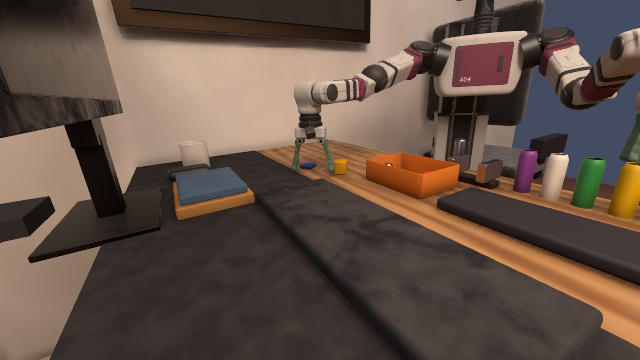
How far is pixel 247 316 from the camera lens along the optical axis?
283mm

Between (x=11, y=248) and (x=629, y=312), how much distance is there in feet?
4.936

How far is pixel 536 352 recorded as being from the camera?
0.660 feet

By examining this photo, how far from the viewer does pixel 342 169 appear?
772mm

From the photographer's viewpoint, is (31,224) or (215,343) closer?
(215,343)

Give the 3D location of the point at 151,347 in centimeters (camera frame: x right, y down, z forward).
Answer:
(-16.6, 16.5, 25.2)

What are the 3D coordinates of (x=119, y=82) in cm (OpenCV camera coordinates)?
(-71.0, -34.5, 90.6)

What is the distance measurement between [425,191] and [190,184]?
538 mm

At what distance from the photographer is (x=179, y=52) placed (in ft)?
3.187

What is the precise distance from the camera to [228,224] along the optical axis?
496 millimetres

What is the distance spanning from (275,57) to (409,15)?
2.869 feet

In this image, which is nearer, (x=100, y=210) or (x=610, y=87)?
(x=100, y=210)

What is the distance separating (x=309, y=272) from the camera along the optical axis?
34.9 cm

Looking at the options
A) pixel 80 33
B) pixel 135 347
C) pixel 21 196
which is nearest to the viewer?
pixel 135 347

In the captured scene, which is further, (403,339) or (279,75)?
(279,75)

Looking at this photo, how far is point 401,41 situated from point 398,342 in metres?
1.629

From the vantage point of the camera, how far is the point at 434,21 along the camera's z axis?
5.169 feet

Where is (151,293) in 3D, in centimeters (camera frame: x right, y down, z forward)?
(-21.4, 14.4, 32.4)

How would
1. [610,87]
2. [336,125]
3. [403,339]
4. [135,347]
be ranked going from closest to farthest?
[403,339]
[135,347]
[610,87]
[336,125]

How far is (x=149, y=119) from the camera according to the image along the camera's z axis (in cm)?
97.6

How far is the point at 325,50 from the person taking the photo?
126.5 cm

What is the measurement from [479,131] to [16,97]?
1.329 m

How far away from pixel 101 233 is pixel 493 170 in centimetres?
83.1
